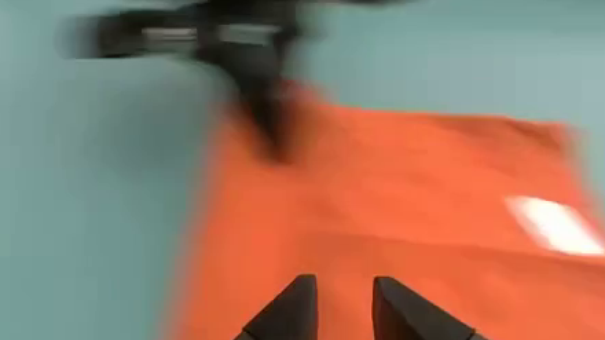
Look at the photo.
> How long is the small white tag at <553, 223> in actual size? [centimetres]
I make the small white tag at <553, 223> about 6.5 centimetres.
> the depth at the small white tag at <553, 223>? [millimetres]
308 millimetres from the camera.
